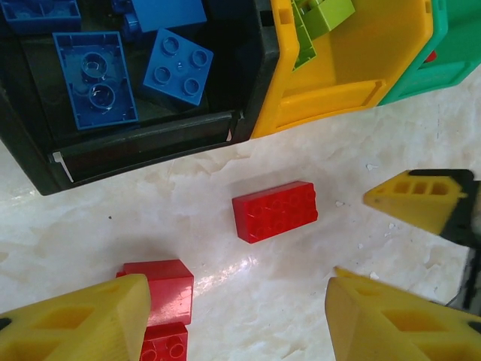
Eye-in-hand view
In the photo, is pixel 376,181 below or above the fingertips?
above

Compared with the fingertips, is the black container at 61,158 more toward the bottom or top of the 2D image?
top

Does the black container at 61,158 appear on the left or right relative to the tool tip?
left

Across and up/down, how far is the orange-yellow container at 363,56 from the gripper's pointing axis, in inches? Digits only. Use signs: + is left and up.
(-3.8, 2.4)

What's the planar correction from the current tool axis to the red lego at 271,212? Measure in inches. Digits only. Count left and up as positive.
(-1.0, -1.7)

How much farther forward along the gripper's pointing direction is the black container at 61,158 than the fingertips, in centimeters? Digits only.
5.4

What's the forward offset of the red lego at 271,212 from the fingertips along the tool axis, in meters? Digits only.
0.118

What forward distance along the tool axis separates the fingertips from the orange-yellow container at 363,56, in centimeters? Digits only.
17.7

